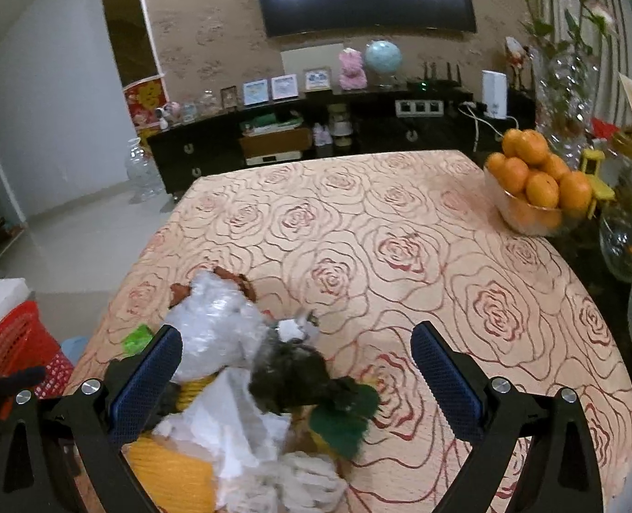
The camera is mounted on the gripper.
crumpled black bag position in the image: (290, 379)
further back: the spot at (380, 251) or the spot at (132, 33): spot at (132, 33)
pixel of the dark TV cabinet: (376, 132)
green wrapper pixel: (136, 337)
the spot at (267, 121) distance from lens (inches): 51.7
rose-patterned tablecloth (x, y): (415, 240)
